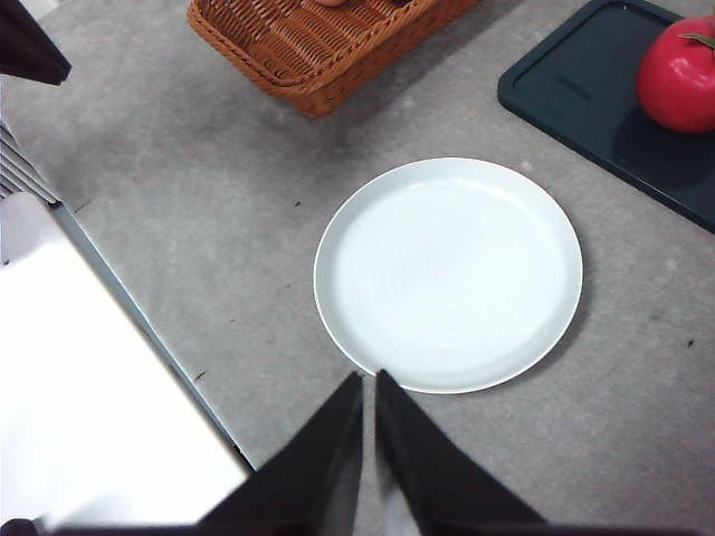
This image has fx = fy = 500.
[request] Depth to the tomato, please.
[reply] approx. 338 mm
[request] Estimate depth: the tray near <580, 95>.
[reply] approx. 417 mm
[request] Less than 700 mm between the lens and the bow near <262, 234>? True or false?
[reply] not visible
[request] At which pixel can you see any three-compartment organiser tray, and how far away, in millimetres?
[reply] not in view
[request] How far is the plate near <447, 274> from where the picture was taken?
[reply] approx. 366 mm
